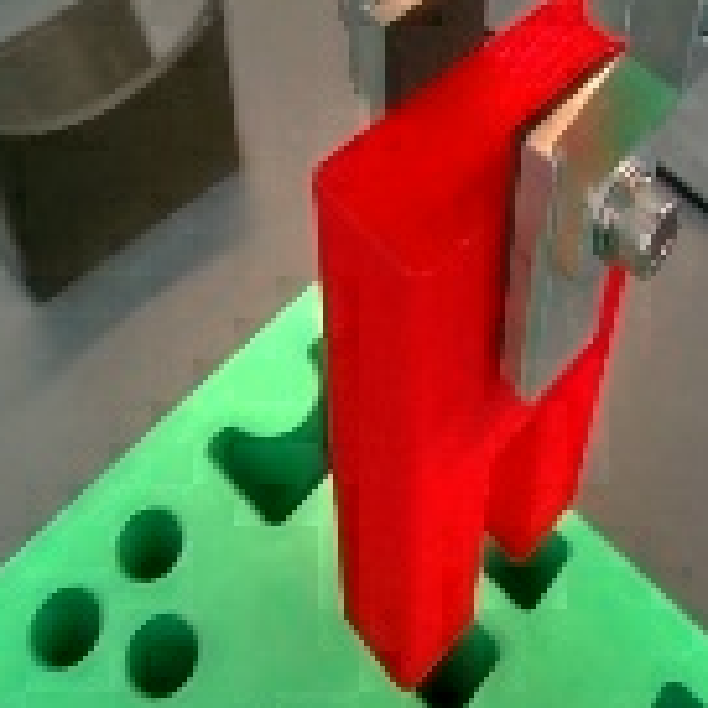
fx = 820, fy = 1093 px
Query: Checking: how far is point (419, 627) from my camera right now?
Result: 17.2 centimeters
Query: How far away from the viewer does point (75, 23) sit?
Result: 46.4 centimeters
Query: point (117, 351) or point (340, 236) nearer to camera
Result: Point (340, 236)
Query: depth check: point (544, 70) vs point (132, 460), which is farther
Result: Point (132, 460)
